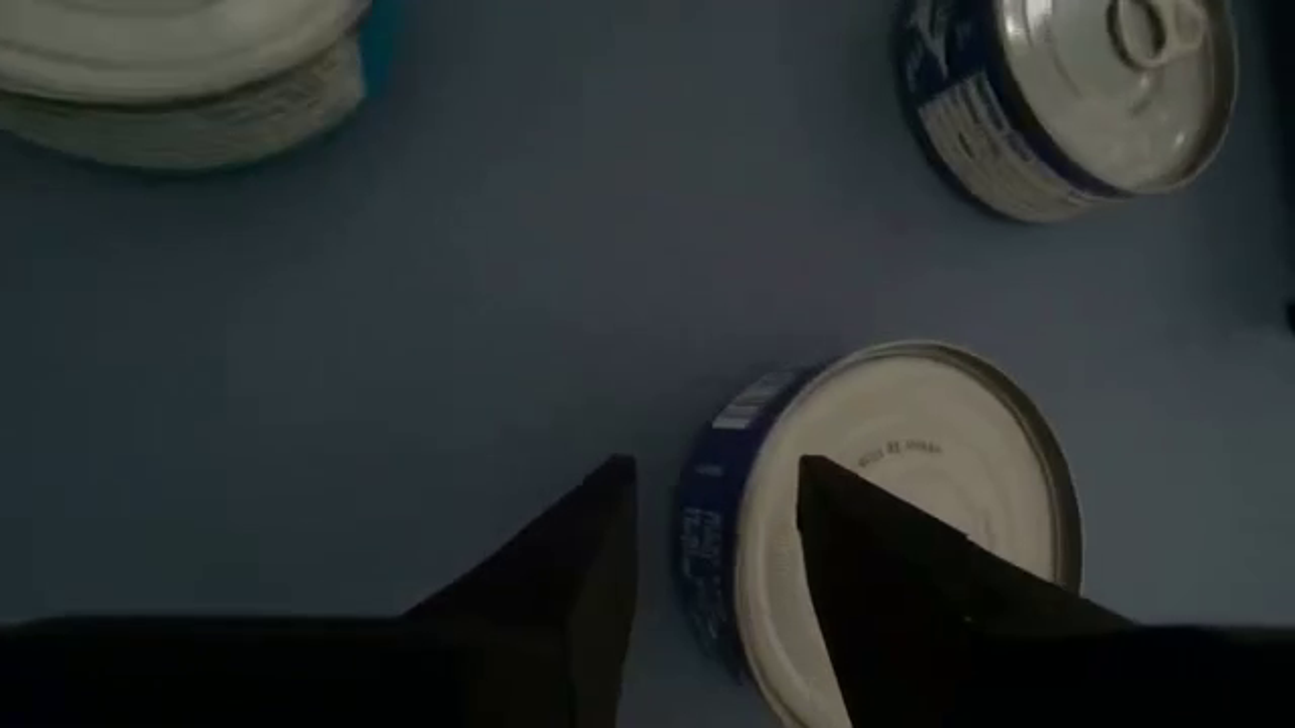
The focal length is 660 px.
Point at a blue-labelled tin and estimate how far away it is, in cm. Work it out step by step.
Location: (1067, 94)
Edges: (905, 111), (1231, 111)
Apparent size = 1231 - 905 = 326 px
Physical size ≈ 8.6 cm
Distance from the camera = focal length · physical size / apparent size = 660 · 8.6 / 326 = 17.4 cm
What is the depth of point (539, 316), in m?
0.14
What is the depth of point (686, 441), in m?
0.15
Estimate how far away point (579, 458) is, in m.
0.14
